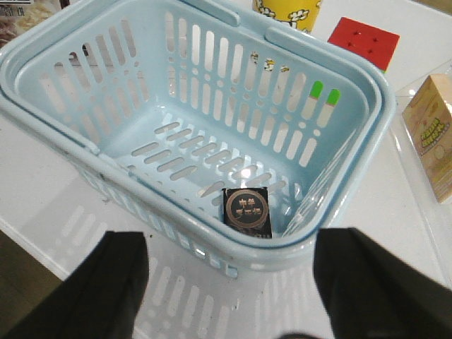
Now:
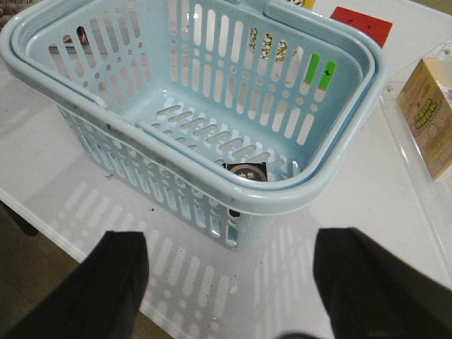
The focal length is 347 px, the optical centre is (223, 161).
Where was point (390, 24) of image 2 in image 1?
[398, 37]
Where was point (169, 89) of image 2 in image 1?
[168, 105]
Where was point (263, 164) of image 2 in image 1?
[264, 188]
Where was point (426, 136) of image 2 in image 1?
[432, 157]
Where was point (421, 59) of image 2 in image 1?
[429, 76]
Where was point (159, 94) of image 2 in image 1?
[157, 111]
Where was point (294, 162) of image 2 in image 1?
[296, 184]
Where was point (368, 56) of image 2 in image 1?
[374, 89]
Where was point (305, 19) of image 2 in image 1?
[308, 46]
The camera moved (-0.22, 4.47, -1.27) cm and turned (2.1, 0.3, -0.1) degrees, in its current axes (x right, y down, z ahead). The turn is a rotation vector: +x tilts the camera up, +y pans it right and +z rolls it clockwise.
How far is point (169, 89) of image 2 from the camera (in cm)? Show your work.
In image 1: (168, 105)
Lens distortion: small
With the camera's turn undone = (168, 105) rotated by (-2.1, -0.3, 0.1) degrees = (167, 118)
Parallax in y = 118 - 89 = 29 px
Pixels from centre = 118 - 161 = -43 px
Depth = (focal length * move down - pixels from centre * move ahead) / parallax = (347 * 4.47 - (-43) * (-1.27)) / 29 = (1551.09 - 54.61) / 29 = 1496.48 / 29 = 51.6 cm
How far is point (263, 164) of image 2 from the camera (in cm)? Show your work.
In image 1: (264, 188)
Lens distortion: small
With the camera's turn undone = (264, 188) rotated by (-2.1, -0.3, 0.1) degrees = (262, 201)
Parallax in y = 201 - 164 = 37 px
Pixels from centre = 201 - 161 = 40 px
Depth = (focal length * move down - pixels from centre * move ahead) / parallax = (347 * 4.47 - 40 * (-1.27)) / 37 = (1551.09 - (-50.8)) / 37 = 1601.89 / 37 = 43.3 cm
